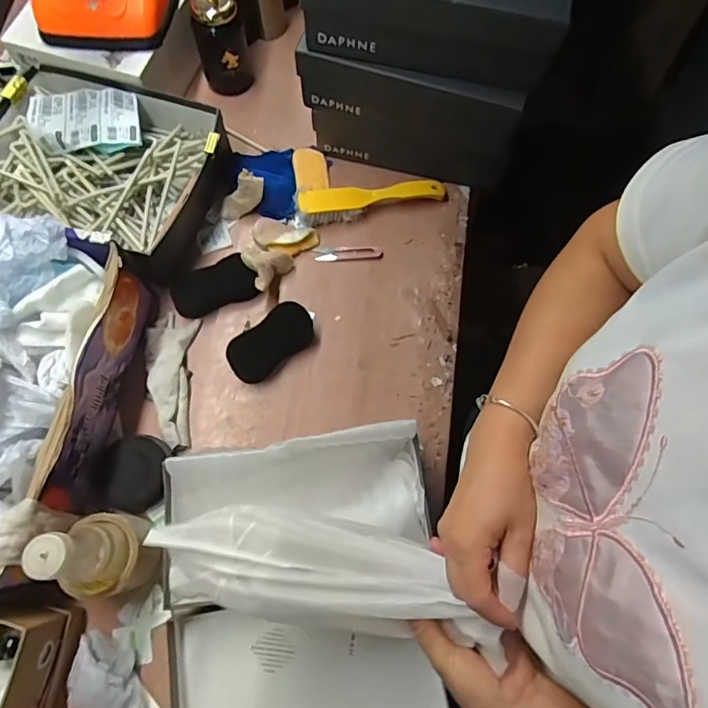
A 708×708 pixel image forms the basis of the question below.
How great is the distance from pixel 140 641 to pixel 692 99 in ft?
4.517

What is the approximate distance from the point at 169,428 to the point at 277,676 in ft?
1.058

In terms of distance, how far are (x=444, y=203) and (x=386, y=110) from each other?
0.566ft

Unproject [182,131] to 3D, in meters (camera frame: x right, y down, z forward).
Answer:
(-0.266, -0.345, 0.772)

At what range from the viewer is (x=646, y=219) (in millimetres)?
317

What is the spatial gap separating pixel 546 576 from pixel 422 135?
0.593 m

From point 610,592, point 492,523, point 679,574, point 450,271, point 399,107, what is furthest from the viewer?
point 450,271

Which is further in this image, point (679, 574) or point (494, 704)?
point (494, 704)

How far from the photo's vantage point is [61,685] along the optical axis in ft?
1.817

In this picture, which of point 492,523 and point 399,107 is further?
point 399,107

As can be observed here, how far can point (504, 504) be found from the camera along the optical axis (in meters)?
0.358

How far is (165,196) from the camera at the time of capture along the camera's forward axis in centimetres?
73.9

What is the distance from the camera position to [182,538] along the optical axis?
40.6 cm

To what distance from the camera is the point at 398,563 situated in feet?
1.322

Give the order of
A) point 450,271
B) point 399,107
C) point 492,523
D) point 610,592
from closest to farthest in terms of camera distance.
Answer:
point 610,592 < point 492,523 < point 399,107 < point 450,271

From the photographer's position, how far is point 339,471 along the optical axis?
61.7cm

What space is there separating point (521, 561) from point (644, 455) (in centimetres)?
14.5

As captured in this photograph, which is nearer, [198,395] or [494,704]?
[494,704]

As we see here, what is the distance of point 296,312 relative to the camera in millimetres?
692

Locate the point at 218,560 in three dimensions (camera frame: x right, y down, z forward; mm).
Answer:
(-111, 169, 406)

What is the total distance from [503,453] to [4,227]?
57.3cm

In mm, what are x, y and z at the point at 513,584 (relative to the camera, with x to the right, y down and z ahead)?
(115, 167, 360)

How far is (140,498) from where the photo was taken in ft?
1.993
